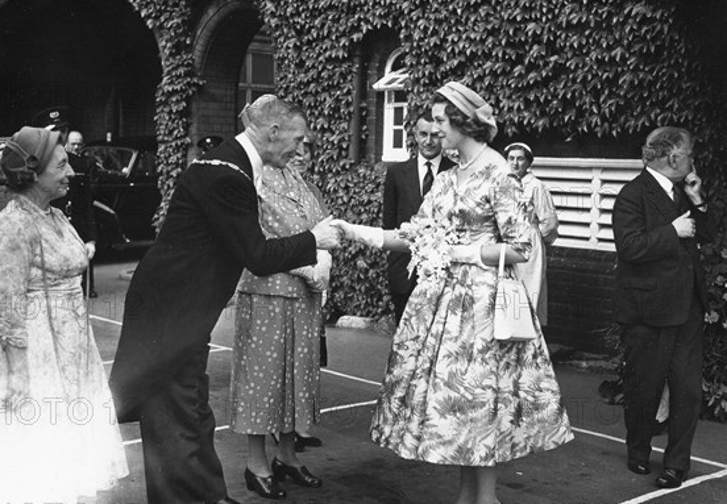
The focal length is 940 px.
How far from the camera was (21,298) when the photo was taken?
4345 millimetres

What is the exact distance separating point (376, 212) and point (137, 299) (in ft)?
20.7

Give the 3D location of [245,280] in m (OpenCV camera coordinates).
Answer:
(-0.62, 0.15, 4.98)

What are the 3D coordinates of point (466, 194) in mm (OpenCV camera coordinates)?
(483, -271, 4410)

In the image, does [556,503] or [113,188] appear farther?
[113,188]

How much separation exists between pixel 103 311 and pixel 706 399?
22.9ft

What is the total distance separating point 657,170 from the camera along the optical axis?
5.44 meters

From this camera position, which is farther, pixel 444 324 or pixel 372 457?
pixel 372 457

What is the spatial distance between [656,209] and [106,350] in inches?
217

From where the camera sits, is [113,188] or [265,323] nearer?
[265,323]

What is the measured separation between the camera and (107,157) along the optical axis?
16.0m

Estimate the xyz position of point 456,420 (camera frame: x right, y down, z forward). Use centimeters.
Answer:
(42, 76, 428)

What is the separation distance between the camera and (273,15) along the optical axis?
37.2 feet

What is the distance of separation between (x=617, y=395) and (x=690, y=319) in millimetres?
1957

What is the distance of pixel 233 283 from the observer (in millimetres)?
4241

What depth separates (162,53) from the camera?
13.4 meters

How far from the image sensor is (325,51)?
10.7 metres

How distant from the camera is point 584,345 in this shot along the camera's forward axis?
870 centimetres

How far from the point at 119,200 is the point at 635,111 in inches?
383

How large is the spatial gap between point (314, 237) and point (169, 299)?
695mm

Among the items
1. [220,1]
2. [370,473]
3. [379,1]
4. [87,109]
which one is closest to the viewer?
[370,473]

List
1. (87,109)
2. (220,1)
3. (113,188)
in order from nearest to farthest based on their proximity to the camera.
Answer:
1. (220,1)
2. (113,188)
3. (87,109)

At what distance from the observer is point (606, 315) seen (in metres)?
8.49
